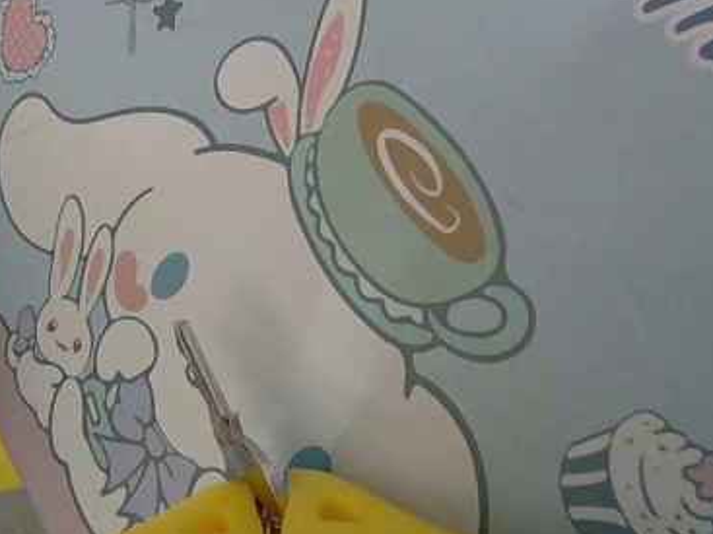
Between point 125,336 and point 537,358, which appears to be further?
point 125,336

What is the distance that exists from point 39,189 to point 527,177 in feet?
0.309

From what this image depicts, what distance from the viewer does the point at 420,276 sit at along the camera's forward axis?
0.100m

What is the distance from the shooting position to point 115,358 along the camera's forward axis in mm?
124

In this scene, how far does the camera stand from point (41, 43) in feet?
0.475

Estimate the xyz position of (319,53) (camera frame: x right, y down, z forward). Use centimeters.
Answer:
(-0.6, -3.2, 11.2)

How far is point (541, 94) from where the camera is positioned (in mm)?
96

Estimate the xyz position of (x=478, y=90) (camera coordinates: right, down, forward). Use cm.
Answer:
(1.6, -2.3, 10.0)

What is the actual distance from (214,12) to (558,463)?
86 millimetres

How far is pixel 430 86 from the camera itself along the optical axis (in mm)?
103

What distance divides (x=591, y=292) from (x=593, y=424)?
15 mm

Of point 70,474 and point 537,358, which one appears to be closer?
point 537,358

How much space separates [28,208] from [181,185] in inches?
1.58

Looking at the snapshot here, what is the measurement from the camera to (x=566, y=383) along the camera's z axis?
0.089 metres

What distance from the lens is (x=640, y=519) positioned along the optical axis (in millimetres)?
84

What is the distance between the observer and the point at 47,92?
0.467 feet

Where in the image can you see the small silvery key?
(218, 408)
